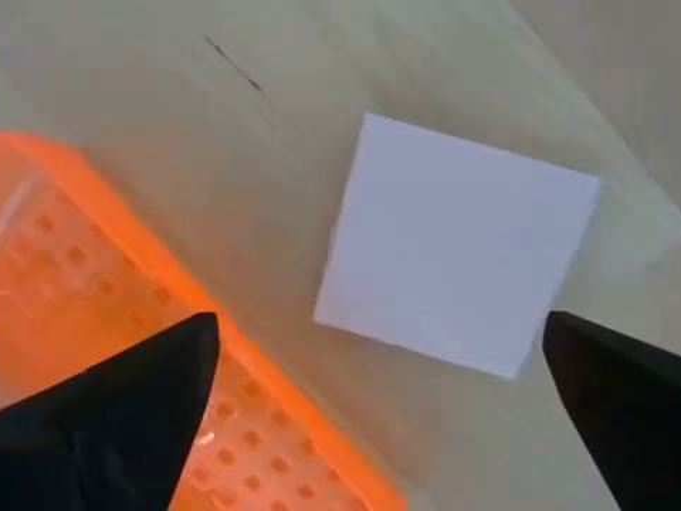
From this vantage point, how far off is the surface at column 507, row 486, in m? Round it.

about 0.18 m

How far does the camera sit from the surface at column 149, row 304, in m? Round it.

about 0.19 m

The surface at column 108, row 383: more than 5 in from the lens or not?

no

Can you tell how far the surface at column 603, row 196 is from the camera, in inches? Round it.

about 6 in

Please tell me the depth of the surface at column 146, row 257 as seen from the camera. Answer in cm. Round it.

about 18 cm

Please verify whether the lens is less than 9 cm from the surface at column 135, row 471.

yes

